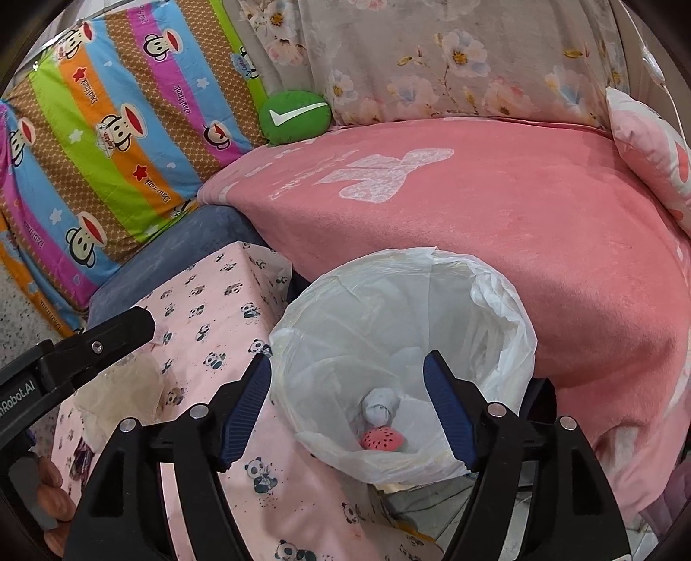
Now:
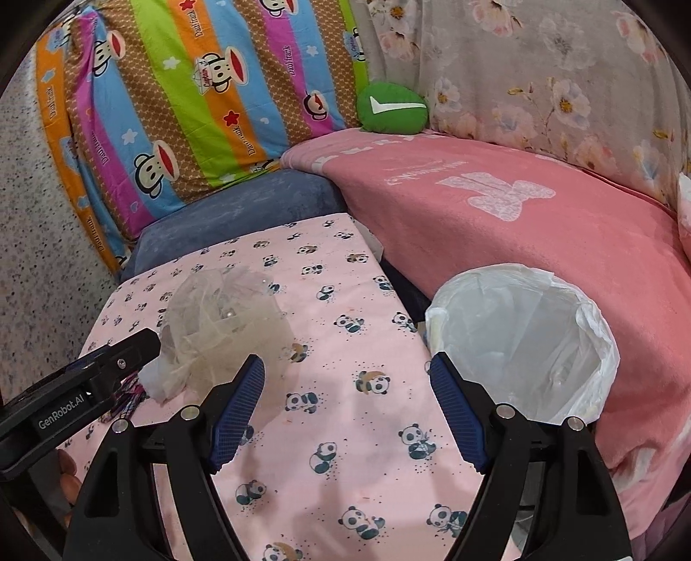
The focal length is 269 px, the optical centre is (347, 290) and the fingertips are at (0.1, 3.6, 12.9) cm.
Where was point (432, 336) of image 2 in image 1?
[274, 361]
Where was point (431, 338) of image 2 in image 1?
[273, 363]
